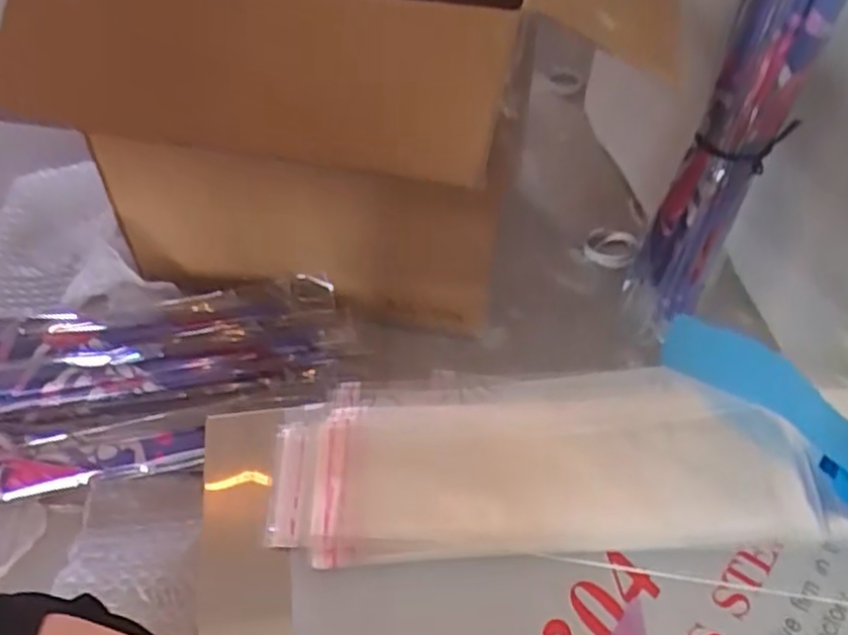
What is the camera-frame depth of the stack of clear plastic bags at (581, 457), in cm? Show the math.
Edge pixels: (273, 482), (808, 453)
True size across the view ~ 37.3 cm
Apparent size = sqrt((808 - 273)**2 + (482 - 453)**2) = 536 px
Focal length ~ 740 px
Depth = focal length * true size / apparent size = 740 * 37.3 / 536 = 51.5 cm
